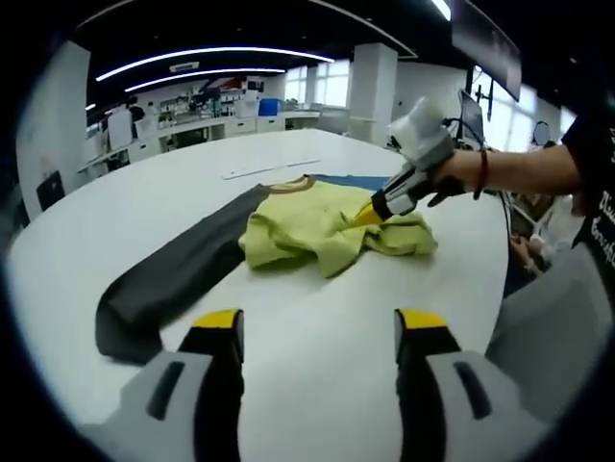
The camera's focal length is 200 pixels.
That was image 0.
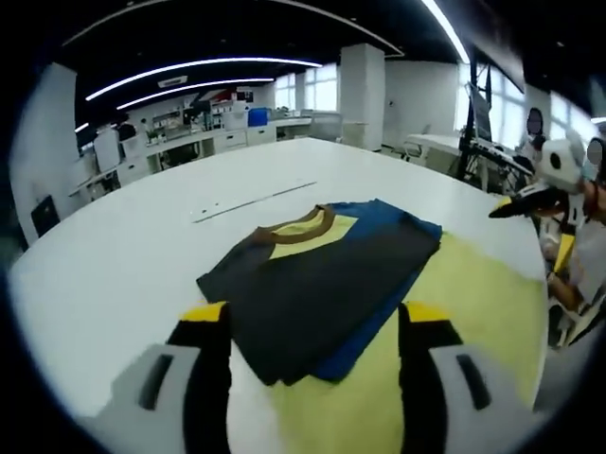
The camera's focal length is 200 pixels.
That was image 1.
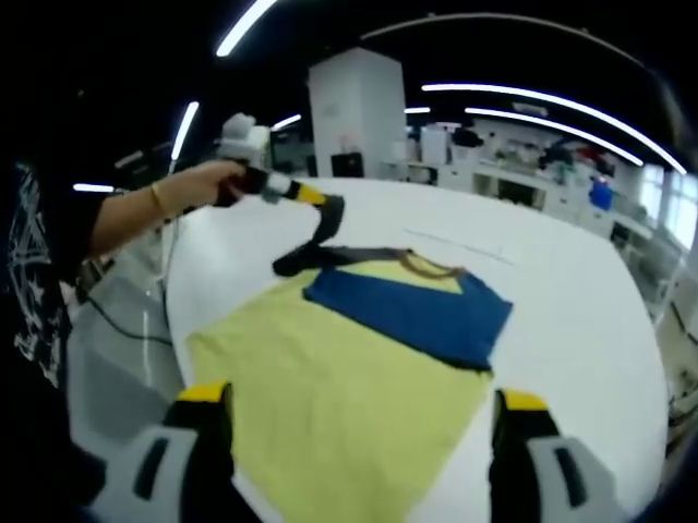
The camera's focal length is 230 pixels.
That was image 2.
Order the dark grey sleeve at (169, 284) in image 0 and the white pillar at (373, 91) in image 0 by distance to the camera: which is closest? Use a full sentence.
Between the dark grey sleeve at (169, 284) in image 0 and the white pillar at (373, 91) in image 0, the lens is nearest to the dark grey sleeve.
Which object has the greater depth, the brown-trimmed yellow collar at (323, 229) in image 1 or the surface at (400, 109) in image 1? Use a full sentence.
When the brown-trimmed yellow collar at (323, 229) in image 1 and the surface at (400, 109) in image 1 are compared by camera distance, the farther is the surface at (400, 109) in image 1.
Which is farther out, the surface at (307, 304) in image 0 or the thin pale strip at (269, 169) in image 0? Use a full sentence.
Of the surface at (307, 304) in image 0 and the thin pale strip at (269, 169) in image 0, the one sitting further away is the thin pale strip at (269, 169) in image 0.
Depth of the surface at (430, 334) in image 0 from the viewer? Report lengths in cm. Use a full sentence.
The estimated depth of the surface at (430, 334) in image 0 from the camera is 7.4 centimeters.
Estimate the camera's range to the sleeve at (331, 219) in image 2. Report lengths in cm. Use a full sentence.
The distance between the camera and the sleeve at (331, 219) in image 2 comes out to 35.3 centimeters.
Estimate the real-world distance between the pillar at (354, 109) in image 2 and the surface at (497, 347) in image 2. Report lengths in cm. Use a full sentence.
distance from the pillar at (354, 109) in image 2 to the surface at (497, 347) in image 2 is roughly 304.2 centimeters
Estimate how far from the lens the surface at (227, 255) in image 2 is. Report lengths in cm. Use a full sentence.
In camera coordinates, the surface at (227, 255) in image 2 has a depth of 54.3 centimeters.
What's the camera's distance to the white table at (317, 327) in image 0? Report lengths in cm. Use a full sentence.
The distance between the lens and the white table at (317, 327) in image 0 is 17.2 centimeters.
